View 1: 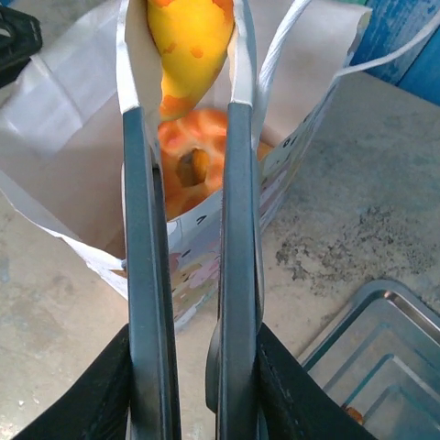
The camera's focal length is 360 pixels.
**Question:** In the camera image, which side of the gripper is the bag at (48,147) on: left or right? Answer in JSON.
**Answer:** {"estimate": "left"}

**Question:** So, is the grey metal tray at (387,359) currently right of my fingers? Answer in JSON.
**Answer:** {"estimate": true}

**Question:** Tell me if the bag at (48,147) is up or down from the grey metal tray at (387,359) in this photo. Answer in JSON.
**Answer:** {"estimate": "up"}

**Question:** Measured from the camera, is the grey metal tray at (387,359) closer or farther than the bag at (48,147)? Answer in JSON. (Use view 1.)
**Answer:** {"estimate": "farther"}

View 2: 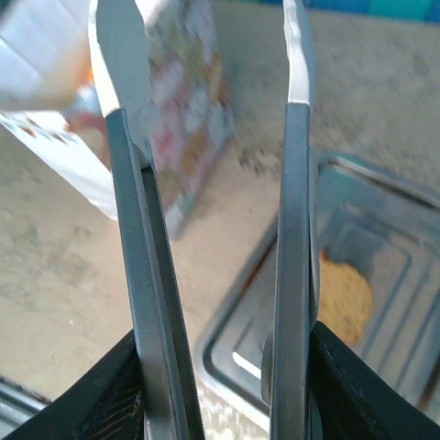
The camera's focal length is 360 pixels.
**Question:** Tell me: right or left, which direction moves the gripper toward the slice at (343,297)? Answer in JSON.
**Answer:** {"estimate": "right"}

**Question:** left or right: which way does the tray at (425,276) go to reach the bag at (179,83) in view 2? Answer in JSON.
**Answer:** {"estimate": "left"}

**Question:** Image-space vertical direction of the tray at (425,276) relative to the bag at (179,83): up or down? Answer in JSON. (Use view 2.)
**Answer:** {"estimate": "down"}

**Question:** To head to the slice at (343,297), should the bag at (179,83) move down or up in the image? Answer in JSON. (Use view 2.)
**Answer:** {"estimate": "down"}

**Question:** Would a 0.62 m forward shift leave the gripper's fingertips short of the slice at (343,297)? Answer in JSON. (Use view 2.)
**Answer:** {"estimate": false}

